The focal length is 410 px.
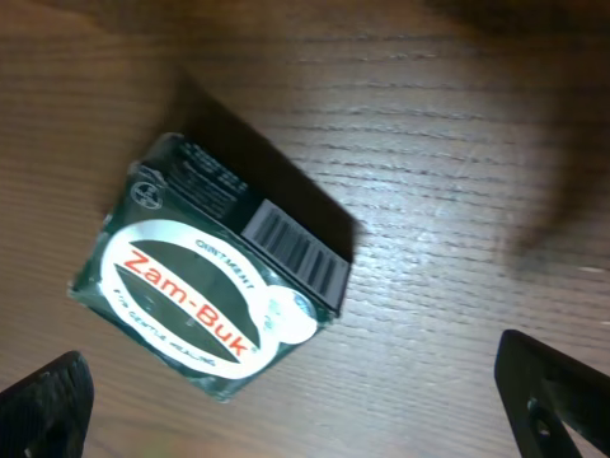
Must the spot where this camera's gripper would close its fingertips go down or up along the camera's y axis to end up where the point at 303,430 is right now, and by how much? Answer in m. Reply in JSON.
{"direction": "down", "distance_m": 0.051}

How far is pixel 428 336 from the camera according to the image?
5.08 inches

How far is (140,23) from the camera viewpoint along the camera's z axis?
0.331 feet

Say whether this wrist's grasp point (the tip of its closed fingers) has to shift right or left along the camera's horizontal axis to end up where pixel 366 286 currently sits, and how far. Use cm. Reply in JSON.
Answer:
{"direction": "right", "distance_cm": 2.4}

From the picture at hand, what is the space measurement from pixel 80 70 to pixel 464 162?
10.6cm

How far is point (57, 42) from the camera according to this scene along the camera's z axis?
0.110 meters

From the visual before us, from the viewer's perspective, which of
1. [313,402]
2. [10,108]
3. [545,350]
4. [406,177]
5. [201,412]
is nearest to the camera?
[545,350]

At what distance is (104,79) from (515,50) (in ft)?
0.335

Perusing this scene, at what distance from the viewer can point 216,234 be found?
0.099 meters

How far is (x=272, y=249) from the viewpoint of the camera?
0.103 m

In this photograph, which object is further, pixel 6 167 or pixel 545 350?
pixel 6 167

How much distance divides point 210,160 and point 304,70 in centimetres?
3.4

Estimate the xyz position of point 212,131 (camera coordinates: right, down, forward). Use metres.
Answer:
(-0.025, -0.027, 0.111)

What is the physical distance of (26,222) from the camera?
153 millimetres

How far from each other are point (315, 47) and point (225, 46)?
22 millimetres

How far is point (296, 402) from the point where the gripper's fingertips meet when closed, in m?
0.079

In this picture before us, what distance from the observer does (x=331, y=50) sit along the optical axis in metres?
0.093

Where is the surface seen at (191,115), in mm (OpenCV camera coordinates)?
(-31, -31, 111)

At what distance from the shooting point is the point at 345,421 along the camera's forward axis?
0.535 ft

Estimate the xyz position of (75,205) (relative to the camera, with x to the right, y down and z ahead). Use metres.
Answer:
(-0.081, -0.008, 0.141)

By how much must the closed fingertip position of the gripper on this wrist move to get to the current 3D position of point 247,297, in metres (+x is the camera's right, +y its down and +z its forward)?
(-0.010, -0.017, 0.012)

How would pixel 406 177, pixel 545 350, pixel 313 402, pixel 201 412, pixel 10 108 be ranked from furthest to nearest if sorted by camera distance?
pixel 201 412
pixel 313 402
pixel 10 108
pixel 406 177
pixel 545 350

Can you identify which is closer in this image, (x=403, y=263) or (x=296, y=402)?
(x=403, y=263)

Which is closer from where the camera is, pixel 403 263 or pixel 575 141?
pixel 575 141

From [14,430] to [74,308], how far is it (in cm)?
11.9

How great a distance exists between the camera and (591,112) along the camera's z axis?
8.7cm

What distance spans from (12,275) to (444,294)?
0.178 meters
